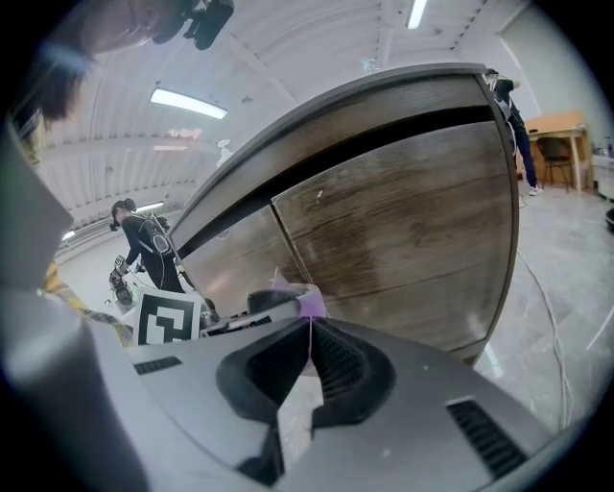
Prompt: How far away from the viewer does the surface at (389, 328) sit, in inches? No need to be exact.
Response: 9 inches from the camera.

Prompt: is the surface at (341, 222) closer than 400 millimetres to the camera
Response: yes

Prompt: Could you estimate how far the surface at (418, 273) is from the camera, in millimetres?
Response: 189 millimetres, roughly.

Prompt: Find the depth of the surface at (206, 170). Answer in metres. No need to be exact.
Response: Looks like 3.26 metres.

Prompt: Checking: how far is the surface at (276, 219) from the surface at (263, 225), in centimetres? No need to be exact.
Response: Close to 3 centimetres.

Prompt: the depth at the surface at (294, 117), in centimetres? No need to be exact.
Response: That's 15 centimetres.

